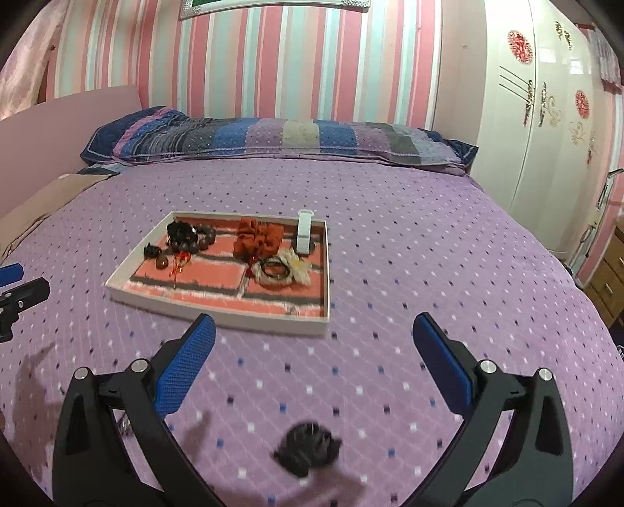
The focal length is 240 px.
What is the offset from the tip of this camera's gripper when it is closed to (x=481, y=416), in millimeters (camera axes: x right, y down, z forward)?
(46, 10, -87)

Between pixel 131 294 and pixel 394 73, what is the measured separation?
1798mm

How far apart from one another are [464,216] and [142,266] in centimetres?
81.2

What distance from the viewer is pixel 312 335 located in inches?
11.14

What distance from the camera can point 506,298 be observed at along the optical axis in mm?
331

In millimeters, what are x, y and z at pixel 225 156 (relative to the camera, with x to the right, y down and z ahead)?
(-382, -408, 971)

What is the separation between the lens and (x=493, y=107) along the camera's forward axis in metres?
0.812

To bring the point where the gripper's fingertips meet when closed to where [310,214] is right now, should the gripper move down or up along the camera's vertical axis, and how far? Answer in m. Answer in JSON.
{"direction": "up", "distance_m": 0.096}

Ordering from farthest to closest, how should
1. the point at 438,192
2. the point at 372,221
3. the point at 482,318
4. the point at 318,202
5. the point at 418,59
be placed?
the point at 418,59 > the point at 438,192 > the point at 318,202 > the point at 372,221 > the point at 482,318

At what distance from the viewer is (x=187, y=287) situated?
328 mm

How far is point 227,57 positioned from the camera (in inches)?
47.63

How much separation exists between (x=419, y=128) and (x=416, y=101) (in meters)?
0.226

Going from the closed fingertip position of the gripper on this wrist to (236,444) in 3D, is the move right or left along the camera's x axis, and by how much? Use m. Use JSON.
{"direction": "left", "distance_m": 0.070}

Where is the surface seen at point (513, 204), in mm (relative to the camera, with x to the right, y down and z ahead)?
(1237, -271, 1076)

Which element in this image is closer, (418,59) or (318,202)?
(318,202)

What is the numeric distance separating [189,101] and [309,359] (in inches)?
74.17

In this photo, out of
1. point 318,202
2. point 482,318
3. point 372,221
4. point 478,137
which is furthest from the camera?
point 478,137

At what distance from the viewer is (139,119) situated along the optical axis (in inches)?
43.31

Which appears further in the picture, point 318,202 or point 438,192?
point 438,192

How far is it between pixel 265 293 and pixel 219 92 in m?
1.662

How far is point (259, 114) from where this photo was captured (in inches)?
57.65

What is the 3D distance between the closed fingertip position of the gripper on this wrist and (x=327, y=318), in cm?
14.6

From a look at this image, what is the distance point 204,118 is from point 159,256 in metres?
1.430

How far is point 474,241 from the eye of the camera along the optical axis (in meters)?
0.494

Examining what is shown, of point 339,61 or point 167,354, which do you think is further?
point 339,61

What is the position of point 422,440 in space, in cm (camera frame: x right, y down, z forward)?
(10.9, 19.0, 16.2)

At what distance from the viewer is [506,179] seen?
1013 millimetres
